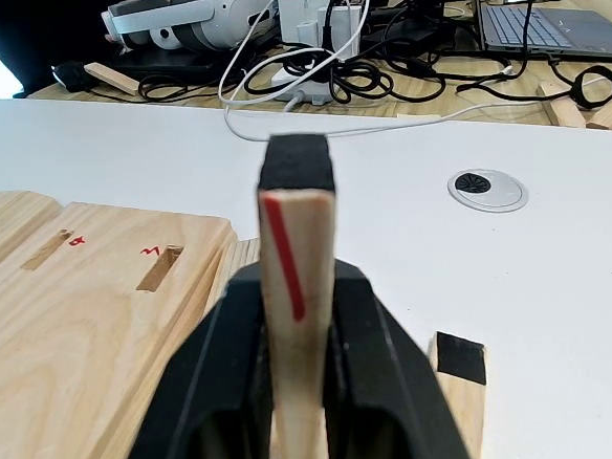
<question>I want to know how far point [428, 226] is from the camera. Measure in centimeters.</question>
<answer>24 centimeters</answer>
<question>Of point [140, 194] and point [371, 73], which one is farther from the camera?</question>
<answer>point [371, 73]</answer>
<question>Is point [48, 437] nearer the camera than point [422, 219], or is it the reverse?</question>
<answer>point [48, 437]</answer>
